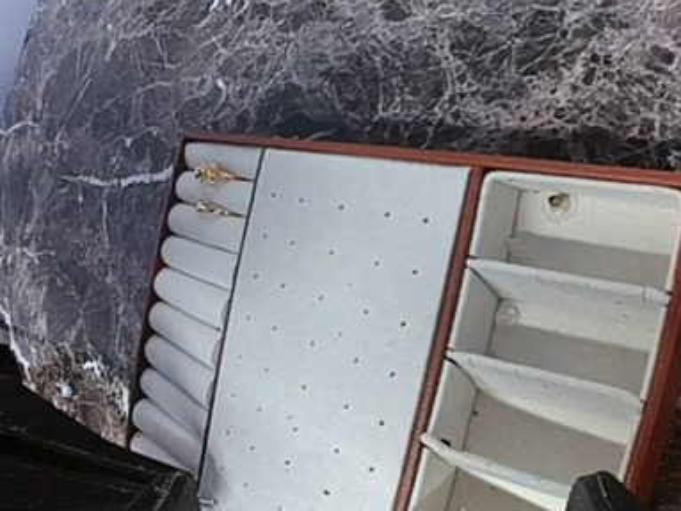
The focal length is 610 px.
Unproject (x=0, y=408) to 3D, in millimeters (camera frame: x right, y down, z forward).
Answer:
(-115, 53, 182)

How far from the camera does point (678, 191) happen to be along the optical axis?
4.68 inches

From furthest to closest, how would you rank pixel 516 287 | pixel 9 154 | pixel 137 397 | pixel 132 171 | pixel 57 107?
pixel 9 154 > pixel 57 107 > pixel 132 171 > pixel 137 397 > pixel 516 287

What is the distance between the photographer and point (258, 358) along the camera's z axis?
0.207 m

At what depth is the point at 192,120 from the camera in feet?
0.986

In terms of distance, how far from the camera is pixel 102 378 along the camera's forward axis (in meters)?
0.337

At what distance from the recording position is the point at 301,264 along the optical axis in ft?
0.649

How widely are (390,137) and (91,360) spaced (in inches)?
9.65

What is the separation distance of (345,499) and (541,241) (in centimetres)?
9.4

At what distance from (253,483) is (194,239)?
0.334ft

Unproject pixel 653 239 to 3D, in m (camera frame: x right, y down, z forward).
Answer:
(0.077, -0.003, 0.137)

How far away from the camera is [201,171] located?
24.5 cm

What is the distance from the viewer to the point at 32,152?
1.606ft

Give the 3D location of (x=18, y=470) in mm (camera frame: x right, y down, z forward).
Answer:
(-104, 71, 172)

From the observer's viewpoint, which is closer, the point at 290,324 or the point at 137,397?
the point at 290,324

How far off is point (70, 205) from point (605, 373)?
372mm

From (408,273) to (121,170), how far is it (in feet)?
0.797

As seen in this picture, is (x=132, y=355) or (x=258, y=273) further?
(x=132, y=355)

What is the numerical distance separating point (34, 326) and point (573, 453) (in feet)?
1.334

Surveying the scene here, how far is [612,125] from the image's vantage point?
0.154m

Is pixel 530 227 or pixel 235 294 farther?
pixel 235 294

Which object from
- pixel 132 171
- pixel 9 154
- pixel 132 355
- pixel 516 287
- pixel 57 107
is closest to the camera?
pixel 516 287

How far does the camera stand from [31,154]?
49.3 cm
